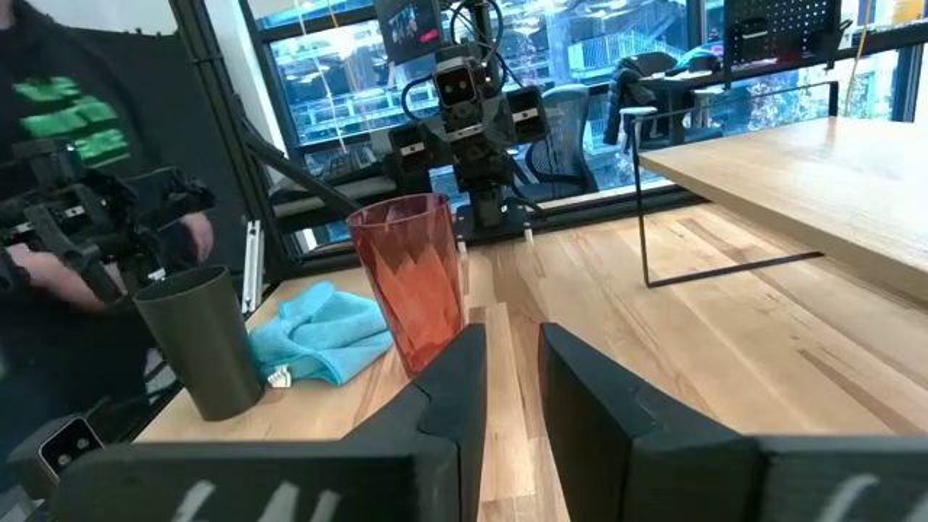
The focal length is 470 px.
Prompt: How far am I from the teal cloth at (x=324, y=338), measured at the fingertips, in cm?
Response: ~42.1 centimeters.

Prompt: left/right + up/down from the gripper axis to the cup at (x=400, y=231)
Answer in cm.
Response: 6.8 centimeters left; 5.0 centimeters down.

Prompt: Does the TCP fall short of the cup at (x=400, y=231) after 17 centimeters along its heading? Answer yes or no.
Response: Yes.

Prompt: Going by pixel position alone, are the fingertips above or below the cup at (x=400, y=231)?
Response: Below.

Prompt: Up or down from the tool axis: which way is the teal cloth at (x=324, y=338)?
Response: Down.

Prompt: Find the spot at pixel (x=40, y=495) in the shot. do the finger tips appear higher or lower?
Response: Higher.

